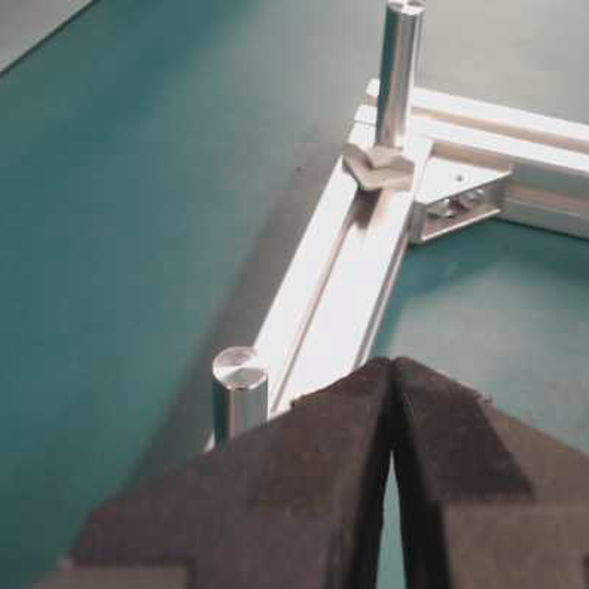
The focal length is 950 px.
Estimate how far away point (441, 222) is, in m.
0.352
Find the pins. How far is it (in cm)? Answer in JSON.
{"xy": [237, 390], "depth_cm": 19.3}
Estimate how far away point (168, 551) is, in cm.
7.6
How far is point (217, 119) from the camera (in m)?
0.397
